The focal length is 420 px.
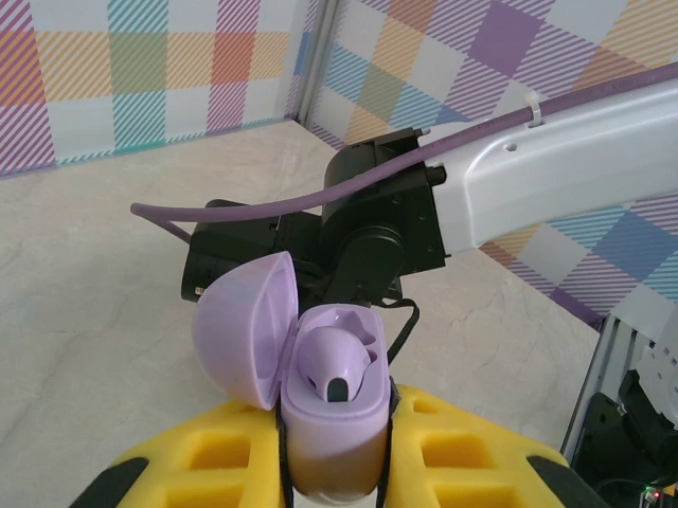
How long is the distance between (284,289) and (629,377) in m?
0.460

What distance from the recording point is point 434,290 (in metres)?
0.617

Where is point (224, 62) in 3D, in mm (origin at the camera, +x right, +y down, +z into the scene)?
(-190, -336, 721)

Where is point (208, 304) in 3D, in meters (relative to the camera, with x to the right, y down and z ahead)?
(-0.022, 0.009, 0.075)

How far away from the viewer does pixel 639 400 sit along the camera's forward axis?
1.316 ft

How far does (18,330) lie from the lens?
389mm

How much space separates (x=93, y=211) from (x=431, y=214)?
480mm

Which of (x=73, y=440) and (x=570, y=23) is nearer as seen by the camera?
(x=73, y=440)

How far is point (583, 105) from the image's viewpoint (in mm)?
205

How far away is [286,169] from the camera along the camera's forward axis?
74.3 cm

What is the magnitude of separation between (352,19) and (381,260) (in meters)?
0.759

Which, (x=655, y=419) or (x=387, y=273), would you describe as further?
(x=655, y=419)

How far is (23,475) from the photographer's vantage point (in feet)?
1.020

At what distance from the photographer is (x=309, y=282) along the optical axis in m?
0.258

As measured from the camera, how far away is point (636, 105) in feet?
0.632

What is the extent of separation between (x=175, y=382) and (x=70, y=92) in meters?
0.428

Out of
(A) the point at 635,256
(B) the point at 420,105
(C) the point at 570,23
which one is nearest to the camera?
(C) the point at 570,23

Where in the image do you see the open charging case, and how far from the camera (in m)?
(324,407), 0.069 m
